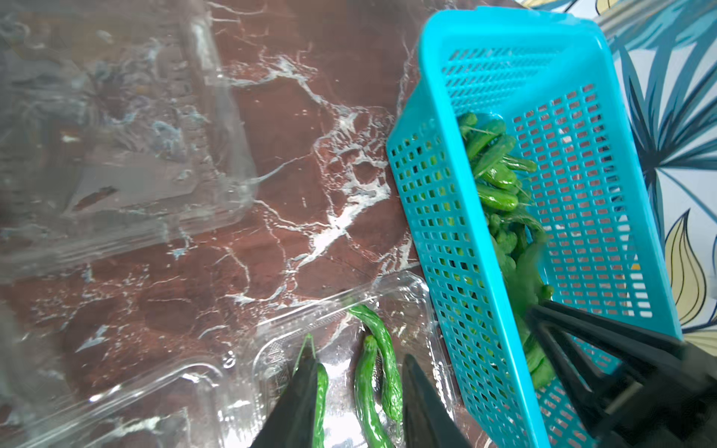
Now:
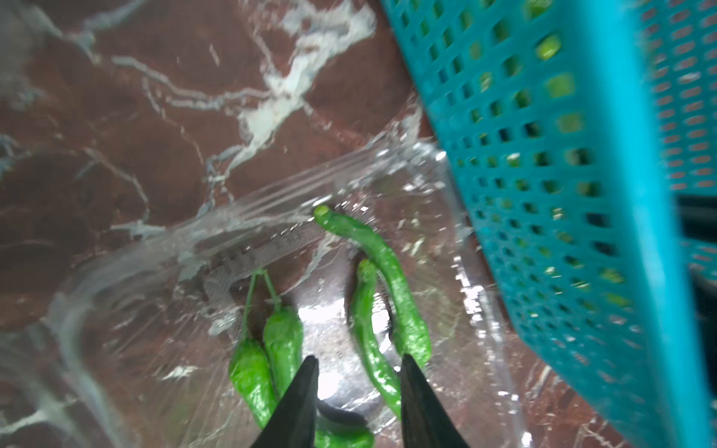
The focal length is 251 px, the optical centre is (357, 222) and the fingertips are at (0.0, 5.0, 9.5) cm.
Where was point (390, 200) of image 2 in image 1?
[388, 297]
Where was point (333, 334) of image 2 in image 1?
[341, 389]
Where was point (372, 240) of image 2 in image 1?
[377, 323]
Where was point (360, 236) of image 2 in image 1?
[369, 320]
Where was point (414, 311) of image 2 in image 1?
[398, 377]
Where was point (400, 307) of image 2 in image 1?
[389, 372]
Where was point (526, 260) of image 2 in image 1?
[469, 348]
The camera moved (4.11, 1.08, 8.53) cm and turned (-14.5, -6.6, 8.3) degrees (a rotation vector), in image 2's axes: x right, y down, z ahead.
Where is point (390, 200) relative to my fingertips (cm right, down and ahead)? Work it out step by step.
In image 1: (388, 297)
Lens distortion: small
Without the rotation = (388, 297) rotated by (14.5, 6.6, -8.3) degrees = (422, 225)
Shift in x = 422 - 390 = 32 px
Pixels from centre = 422 - 357 = 65 px
Depth = (focal length * move right - pixels from centre * move ahead) / shift = (251 * 4.11 - 65 * 8.53) / 32 = (1031.61 - 554.45) / 32 = 477.16 / 32 = 14.9 cm
Right of the camera = (x - centre x) * depth / focal length = (390 - 357) * 14.9 / 251 = 2.0 cm
Down from the camera = (y - centre y) * depth / focal length = (200 - 222) * 14.9 / 251 = -1.3 cm
From the fingertips = (right, down, depth) - fingertips = (2.0, -1.3, 14.9) - (0.0, 5.0, 9.5) = (2.0, -6.3, 5.4) cm
Between the fingers? no
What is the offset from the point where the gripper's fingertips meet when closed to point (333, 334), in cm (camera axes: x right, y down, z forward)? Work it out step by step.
In image 1: (341, 389)
Lens distortion: small
Without the rotation = (341, 389) rotated by (14.5, 6.6, -8.3) degrees = (387, 308)
Shift in x = 387 - 333 = 54 px
Pixels from centre = 387 - 357 = 30 px
Depth = (focal length * move right - pixels from centre * move ahead) / shift = (251 * 4.11 - 30 * 8.53) / 54 = (1031.61 - 255.9) / 54 = 775.71 / 54 = 14.4 cm
Right of the camera: about -1.4 cm
Down from the camera: about 5.9 cm
From the fingertips = (right, down, depth) - fingertips = (-1.4, 5.9, 14.4) - (0.0, 5.0, 9.5) = (-1.4, 0.9, 4.9) cm
Between the fingers? no
